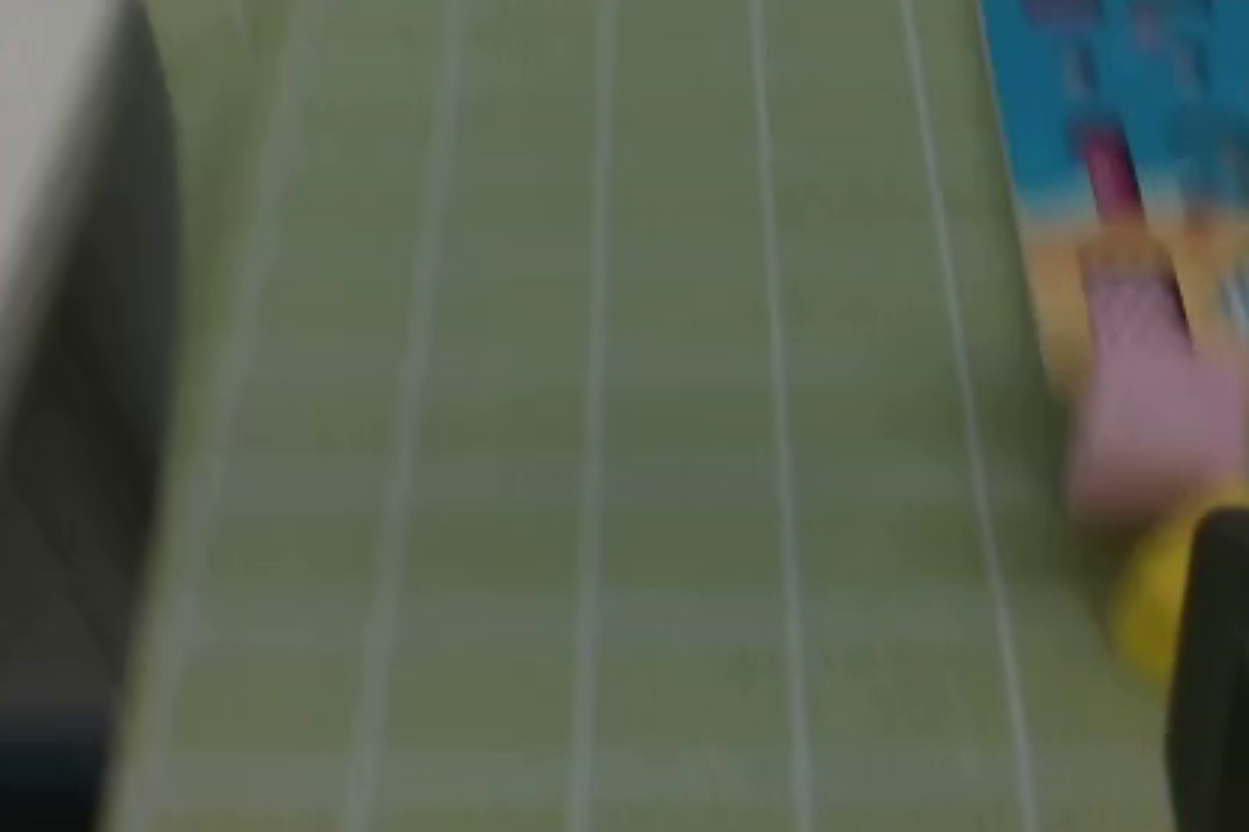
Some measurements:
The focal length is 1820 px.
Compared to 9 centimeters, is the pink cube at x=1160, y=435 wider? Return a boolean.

False

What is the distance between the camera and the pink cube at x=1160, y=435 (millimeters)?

Around 418 millimeters.

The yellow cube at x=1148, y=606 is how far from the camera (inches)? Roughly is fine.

Roughly 15 inches.

